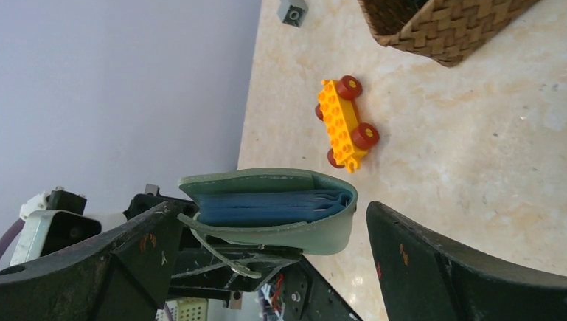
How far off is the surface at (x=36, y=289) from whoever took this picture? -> Maybe 5.9cm.
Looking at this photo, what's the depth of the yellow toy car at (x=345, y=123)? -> Maybe 34.7cm.
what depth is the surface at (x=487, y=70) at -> That's 24.4cm.
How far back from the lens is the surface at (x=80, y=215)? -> About 21.9cm.
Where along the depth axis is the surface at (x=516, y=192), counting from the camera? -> 22.3cm or so.
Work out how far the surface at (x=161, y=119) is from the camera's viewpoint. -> 66.7cm, roughly.
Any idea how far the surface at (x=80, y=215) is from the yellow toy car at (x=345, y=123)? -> It comes to 25.7cm.
